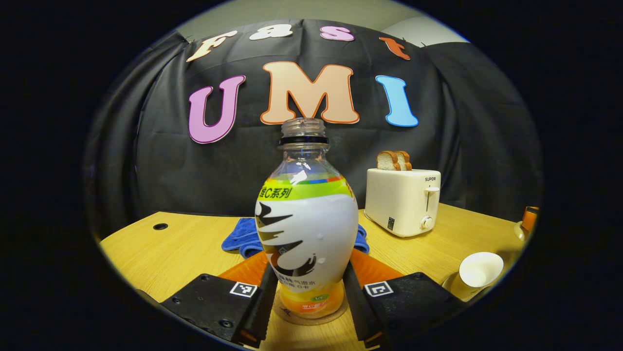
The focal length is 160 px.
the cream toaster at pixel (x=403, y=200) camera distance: 30.3 centimeters.
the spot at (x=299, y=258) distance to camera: 7.8 centimeters.
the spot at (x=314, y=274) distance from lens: 8.2 centimeters.
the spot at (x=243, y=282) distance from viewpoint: 7.0 centimeters.
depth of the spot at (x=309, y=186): 8.1 centimeters.
